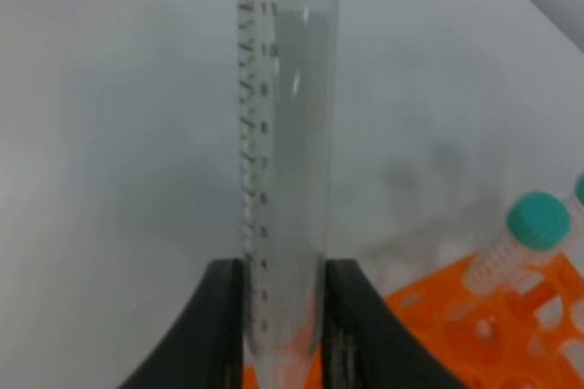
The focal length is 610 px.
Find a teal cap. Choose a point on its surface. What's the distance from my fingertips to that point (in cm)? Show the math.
Where the fingertips would meet: pixel (274, 300), depth ≈ 12.0 cm
Teal cap: pixel (537, 219), depth ≈ 22.9 cm
Forward = object depth − fingertip depth = 22.9 − 12.0 = 10.9 cm
Right of the fingertips ≈ 9.9 cm
Down from the fingertips ≈ -0.3 cm
Straight-line distance = √(forward² + right² + down²) = √(10.9² + 9.9² + (-0.3)²) = 14.7 cm
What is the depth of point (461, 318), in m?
0.28
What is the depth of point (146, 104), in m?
0.37
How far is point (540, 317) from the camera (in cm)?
30.2
